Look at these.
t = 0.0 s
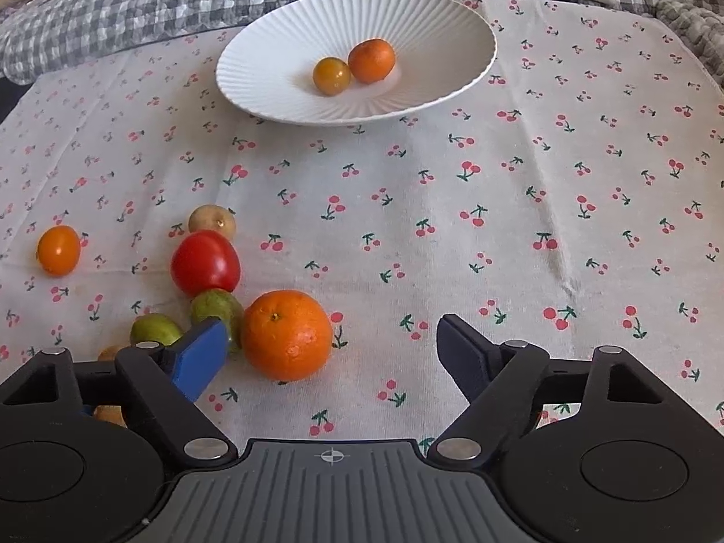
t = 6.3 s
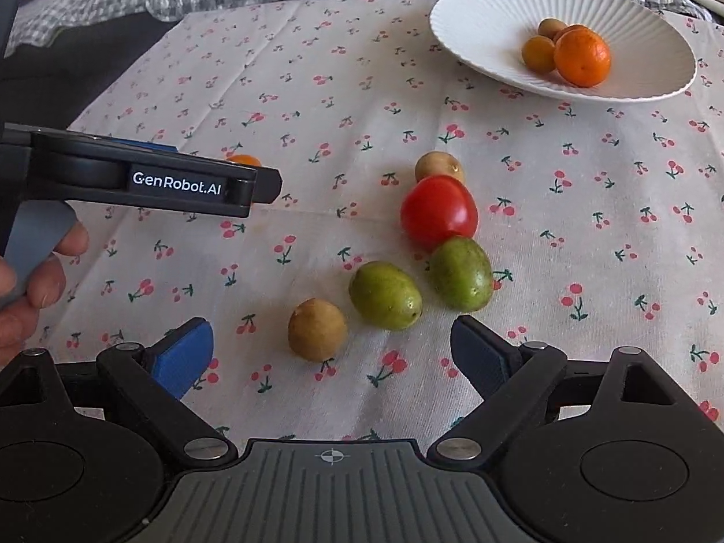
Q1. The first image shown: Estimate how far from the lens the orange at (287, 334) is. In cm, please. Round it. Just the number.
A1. 18

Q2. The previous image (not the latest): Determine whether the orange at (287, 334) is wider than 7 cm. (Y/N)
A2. N.

